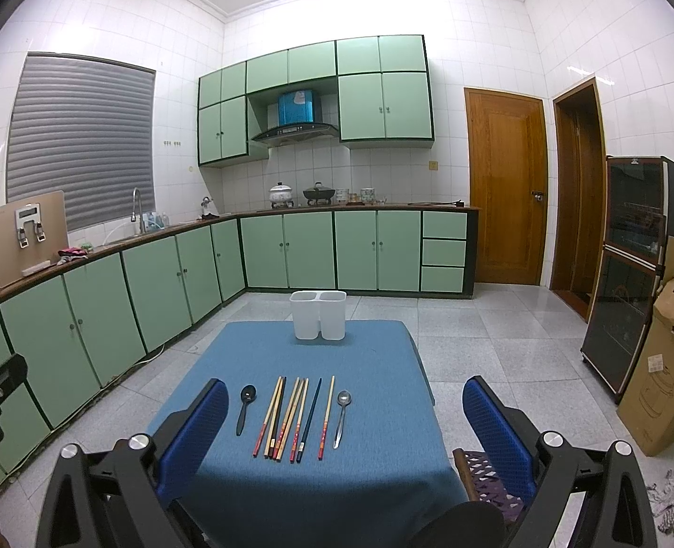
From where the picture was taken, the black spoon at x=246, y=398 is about 1.8 feet away.
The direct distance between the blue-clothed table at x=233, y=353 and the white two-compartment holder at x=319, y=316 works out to 0.9 feet.
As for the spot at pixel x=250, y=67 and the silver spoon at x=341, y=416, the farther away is the spot at pixel x=250, y=67.
